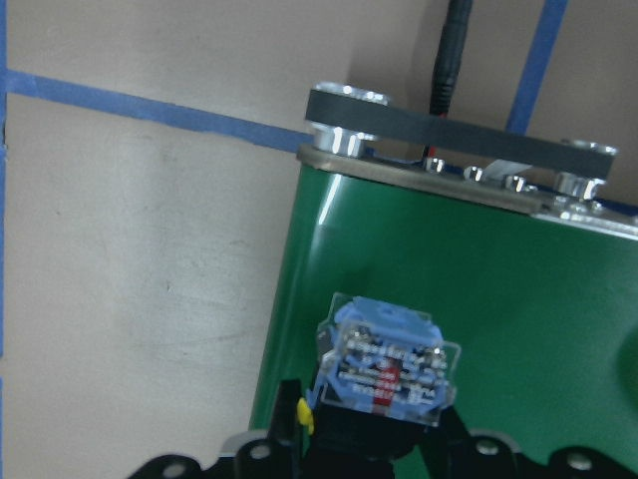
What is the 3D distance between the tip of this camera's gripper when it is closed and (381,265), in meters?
0.050

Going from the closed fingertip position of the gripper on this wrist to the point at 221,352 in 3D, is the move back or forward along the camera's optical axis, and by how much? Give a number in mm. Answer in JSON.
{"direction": "forward", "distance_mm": 91}

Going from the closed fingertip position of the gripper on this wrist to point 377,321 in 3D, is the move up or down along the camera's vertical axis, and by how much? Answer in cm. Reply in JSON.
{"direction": "up", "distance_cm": 3.4}

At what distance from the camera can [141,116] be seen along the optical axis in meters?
0.215

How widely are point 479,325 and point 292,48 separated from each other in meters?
0.141

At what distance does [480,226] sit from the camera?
0.156 meters

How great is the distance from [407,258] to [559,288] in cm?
5.6

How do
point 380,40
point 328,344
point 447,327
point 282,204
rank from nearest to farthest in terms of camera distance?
point 328,344 < point 447,327 < point 380,40 < point 282,204

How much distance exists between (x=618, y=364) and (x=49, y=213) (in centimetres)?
26.0

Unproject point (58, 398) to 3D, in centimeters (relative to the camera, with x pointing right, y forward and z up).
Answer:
(-14.9, 26.1, -8.9)

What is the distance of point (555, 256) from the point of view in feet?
0.526

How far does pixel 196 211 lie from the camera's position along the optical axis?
0.749 feet

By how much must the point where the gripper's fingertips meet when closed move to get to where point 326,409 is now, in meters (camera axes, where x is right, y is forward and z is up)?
(-0.011, -0.027, 0.009)

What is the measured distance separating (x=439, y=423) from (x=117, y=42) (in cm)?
20.2

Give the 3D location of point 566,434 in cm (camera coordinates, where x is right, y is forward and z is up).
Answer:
(9.7, 18.3, -7.7)

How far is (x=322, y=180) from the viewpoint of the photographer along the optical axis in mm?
151

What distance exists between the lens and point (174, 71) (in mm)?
209

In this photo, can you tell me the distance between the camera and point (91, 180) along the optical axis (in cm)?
22.4

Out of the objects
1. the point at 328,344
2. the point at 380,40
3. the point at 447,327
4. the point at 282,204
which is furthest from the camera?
the point at 282,204

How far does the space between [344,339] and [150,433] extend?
0.191 meters

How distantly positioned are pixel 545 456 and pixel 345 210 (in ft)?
0.431

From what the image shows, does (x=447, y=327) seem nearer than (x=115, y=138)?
Yes

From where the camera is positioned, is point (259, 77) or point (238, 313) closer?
point (259, 77)

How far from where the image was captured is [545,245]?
159mm

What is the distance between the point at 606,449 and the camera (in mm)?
185

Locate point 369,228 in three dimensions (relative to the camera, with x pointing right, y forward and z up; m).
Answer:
(0.016, 0.156, 0.004)
